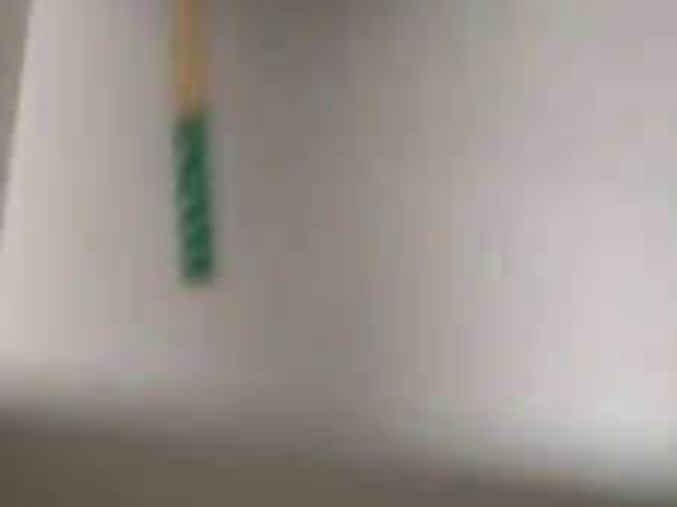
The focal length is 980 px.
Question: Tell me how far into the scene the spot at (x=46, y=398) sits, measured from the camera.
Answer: That's 43 cm.

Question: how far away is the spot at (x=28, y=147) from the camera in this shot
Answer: Maybe 43 cm.

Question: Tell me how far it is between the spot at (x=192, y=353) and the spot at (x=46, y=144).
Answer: They're about 12 cm apart.

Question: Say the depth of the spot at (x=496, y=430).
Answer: Approximately 42 cm.

